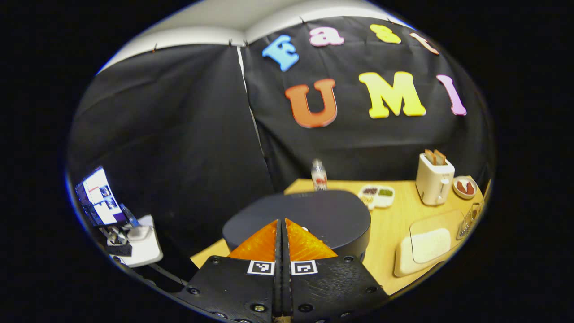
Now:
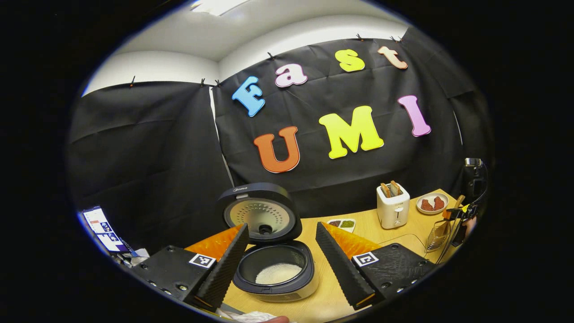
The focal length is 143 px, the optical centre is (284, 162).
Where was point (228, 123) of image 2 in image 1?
[258, 77]
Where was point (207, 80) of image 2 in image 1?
[235, 41]
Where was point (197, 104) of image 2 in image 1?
[224, 61]
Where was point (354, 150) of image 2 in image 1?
[396, 112]
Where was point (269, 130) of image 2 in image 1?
[304, 82]
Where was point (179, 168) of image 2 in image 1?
[200, 120]
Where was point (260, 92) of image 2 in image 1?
[293, 49]
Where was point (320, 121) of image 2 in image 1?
[360, 78]
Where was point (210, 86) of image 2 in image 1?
[238, 46]
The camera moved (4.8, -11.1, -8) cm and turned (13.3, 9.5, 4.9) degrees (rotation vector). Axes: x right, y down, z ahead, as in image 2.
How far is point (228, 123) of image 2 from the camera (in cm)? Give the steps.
Match in image 1: (258, 77)
Lens distortion: too large to triangulate
Estimated depth: about 101.9 cm
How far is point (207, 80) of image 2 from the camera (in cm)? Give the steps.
Match in image 1: (235, 41)
Lens distortion: too large to triangulate
Estimated depth: about 102.9 cm
